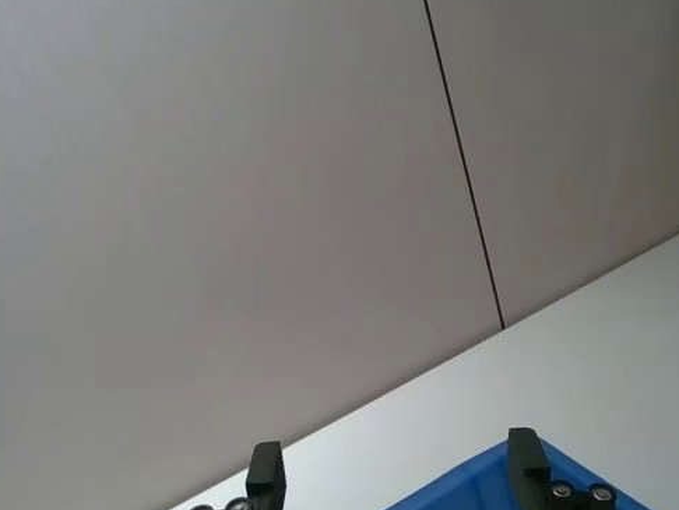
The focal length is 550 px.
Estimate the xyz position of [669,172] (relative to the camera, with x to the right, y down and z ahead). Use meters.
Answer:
(0.439, -0.110, 0.709)

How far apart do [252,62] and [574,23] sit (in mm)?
380

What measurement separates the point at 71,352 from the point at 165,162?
17.3cm

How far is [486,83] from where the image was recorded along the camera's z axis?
590 millimetres

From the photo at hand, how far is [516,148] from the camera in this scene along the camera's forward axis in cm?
61.5

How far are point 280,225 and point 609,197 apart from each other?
1.408 feet

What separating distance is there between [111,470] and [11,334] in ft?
0.46

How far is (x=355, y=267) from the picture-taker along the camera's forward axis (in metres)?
0.55

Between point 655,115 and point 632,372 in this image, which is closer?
point 632,372

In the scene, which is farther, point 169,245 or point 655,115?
point 655,115

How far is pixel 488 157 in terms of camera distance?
23.71 inches

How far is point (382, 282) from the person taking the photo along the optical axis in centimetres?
56.8

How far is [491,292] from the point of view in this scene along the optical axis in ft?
2.06

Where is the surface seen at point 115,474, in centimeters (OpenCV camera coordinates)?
(-19.3, 18.9, 47.6)

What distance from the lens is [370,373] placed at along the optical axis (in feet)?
1.89

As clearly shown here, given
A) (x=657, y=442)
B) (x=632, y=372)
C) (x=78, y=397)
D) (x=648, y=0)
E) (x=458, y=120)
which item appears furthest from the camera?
(x=648, y=0)

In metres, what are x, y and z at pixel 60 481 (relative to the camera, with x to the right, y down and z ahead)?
(-0.230, 0.187, 0.458)

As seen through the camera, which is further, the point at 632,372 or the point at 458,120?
the point at 458,120

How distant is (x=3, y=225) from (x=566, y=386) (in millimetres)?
490

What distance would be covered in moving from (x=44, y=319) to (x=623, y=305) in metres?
0.58

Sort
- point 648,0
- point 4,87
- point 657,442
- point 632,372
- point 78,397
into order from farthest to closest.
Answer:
point 648,0 > point 632,372 > point 78,397 > point 4,87 > point 657,442

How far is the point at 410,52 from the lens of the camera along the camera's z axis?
0.55 m

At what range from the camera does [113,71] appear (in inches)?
17.67
